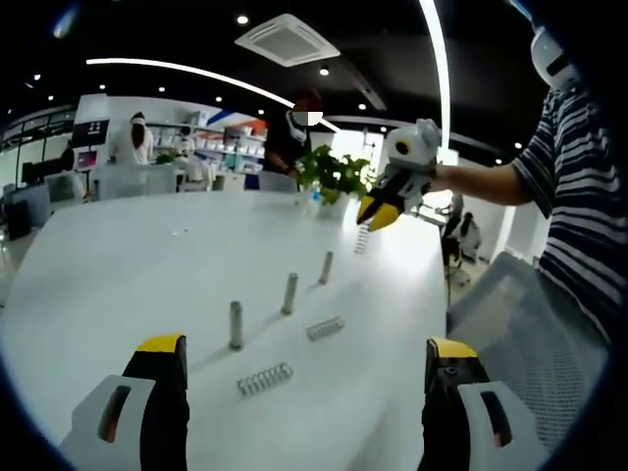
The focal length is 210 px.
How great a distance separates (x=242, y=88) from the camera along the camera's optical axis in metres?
3.66

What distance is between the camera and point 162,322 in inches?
7.36

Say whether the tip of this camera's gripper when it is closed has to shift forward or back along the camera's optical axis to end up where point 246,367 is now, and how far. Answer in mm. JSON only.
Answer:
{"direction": "forward", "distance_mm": 56}

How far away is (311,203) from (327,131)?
17.297 ft

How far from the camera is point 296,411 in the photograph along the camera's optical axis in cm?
13.5

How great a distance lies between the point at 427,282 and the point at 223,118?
532.5 cm

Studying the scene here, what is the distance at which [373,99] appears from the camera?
11.104 ft

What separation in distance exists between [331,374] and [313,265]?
0.26m

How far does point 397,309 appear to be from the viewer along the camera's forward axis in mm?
318

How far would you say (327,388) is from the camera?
165 millimetres

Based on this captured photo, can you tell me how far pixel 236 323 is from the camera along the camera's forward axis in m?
0.18

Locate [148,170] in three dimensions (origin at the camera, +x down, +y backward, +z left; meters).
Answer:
(-0.397, -0.820, 0.879)

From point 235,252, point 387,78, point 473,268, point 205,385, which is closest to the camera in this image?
point 205,385

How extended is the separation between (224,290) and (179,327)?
0.10 metres

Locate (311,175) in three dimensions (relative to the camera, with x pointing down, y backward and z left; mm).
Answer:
(-305, -893, -3)

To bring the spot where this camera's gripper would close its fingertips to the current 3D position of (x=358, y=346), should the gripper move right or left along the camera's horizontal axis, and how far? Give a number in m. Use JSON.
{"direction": "right", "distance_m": 0.055}

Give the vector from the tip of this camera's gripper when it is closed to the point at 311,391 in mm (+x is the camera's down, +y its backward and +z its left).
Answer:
(80, -44, 3)

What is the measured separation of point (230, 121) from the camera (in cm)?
416.8

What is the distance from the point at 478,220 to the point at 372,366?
489.4 centimetres

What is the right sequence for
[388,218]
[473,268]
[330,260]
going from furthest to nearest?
[473,268]
[330,260]
[388,218]

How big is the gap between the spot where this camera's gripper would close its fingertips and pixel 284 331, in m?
0.13

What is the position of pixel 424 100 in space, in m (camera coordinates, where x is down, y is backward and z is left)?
(-2.762, -2.859, -2.191)

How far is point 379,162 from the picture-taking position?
4.68 meters

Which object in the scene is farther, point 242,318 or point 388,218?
point 388,218

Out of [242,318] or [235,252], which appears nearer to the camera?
[242,318]

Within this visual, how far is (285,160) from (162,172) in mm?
837

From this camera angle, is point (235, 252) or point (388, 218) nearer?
point (388, 218)
